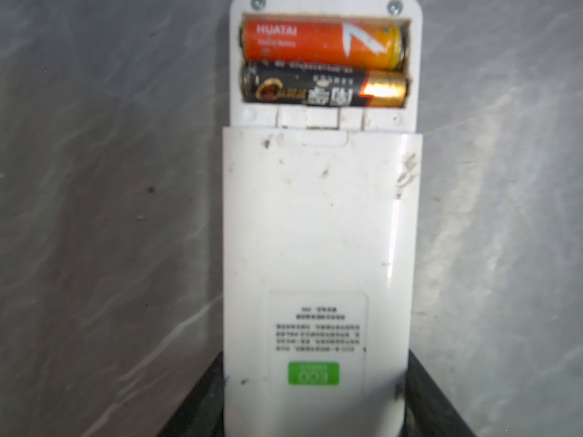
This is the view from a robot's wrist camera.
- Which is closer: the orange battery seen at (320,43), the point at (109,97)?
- the orange battery seen at (320,43)
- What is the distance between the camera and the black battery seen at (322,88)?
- The black battery seen at (322,88) sits about 7.3 cm away.
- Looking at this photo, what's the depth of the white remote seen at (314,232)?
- Roughly 7.3 cm.
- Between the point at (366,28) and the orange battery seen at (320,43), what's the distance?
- 1.4 cm or so.
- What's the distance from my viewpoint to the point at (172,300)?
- 10.4 cm, roughly.
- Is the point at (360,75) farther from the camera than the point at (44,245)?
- No.
